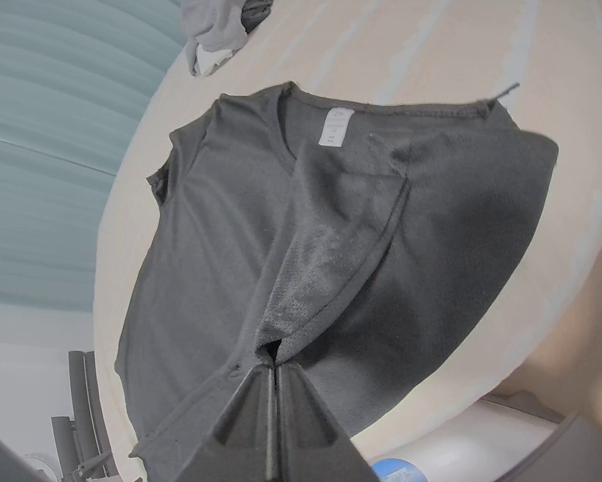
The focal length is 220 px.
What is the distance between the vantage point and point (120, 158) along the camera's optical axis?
1.105 metres

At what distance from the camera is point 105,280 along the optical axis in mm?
579

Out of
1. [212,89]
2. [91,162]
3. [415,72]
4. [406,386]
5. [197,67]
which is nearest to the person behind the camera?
[406,386]

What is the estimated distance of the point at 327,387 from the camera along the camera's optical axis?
11.0cm

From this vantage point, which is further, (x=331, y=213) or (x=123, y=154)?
(x=123, y=154)

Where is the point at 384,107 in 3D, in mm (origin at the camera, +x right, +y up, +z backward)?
(59, 91, -134)

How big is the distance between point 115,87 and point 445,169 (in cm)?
164.2

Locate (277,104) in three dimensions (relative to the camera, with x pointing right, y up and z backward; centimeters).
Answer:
(-1.8, 12.6, -18.1)

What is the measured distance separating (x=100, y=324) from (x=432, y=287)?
0.952 metres

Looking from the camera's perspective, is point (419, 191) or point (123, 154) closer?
point (419, 191)

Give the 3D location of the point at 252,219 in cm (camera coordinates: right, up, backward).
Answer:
(-4.0, 1.8, -17.7)

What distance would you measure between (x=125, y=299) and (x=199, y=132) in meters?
0.388

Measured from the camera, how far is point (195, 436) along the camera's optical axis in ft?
0.514

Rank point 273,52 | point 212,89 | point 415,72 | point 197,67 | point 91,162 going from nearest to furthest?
point 415,72 < point 273,52 < point 212,89 < point 197,67 < point 91,162

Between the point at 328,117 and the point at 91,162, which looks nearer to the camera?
the point at 328,117

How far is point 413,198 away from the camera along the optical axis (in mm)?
108

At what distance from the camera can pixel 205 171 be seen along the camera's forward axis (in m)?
0.241

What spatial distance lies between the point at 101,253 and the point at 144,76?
1090 millimetres

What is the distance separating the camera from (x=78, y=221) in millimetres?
1102

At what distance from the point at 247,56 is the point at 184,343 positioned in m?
0.408

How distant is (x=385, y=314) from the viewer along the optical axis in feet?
0.336

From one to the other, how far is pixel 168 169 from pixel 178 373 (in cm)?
31.6

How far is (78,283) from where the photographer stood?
1.324 m
